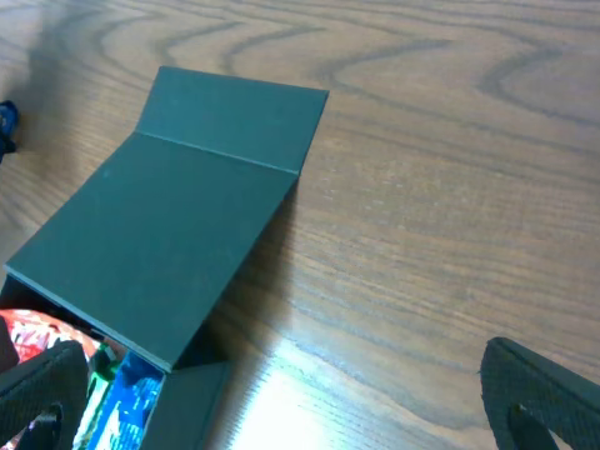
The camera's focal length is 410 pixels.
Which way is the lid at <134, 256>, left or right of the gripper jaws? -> Left.
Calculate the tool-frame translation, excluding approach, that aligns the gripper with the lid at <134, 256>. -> Left 11.9 cm and down 9.1 cm.
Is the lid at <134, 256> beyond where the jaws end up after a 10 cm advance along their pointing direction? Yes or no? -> Yes.
